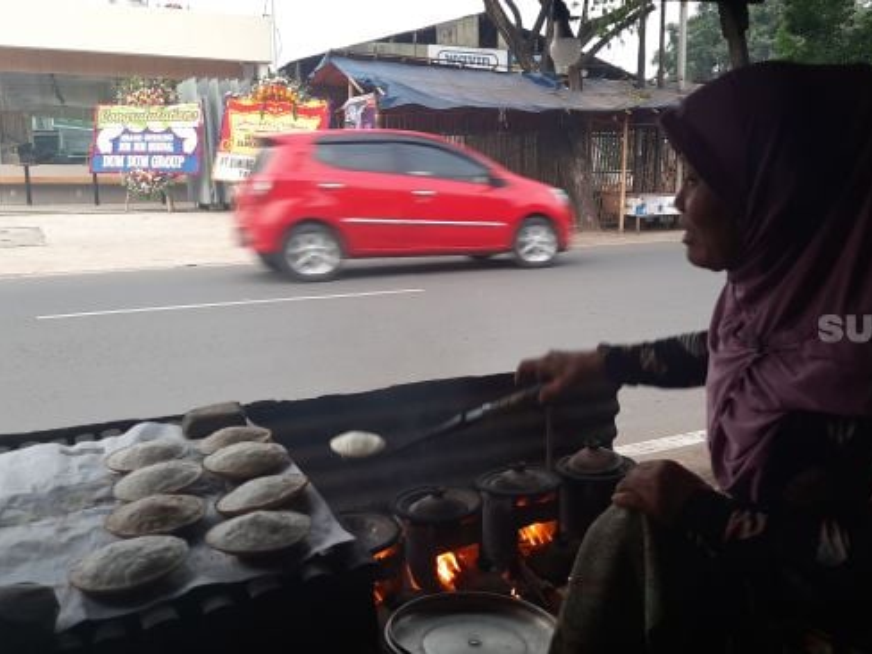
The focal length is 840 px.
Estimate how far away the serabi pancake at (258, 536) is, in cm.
187.5
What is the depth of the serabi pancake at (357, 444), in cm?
259.0
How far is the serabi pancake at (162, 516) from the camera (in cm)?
202.0
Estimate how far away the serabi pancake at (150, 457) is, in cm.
232.2
